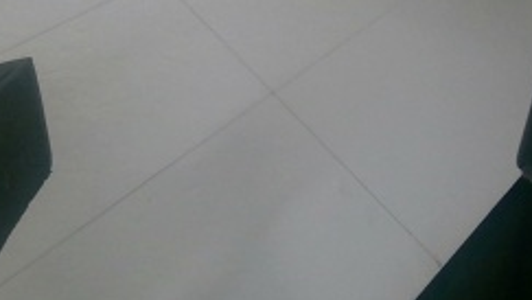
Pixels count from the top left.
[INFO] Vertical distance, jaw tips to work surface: 0.103 meters
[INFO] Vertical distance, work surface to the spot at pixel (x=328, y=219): 0.000 meters
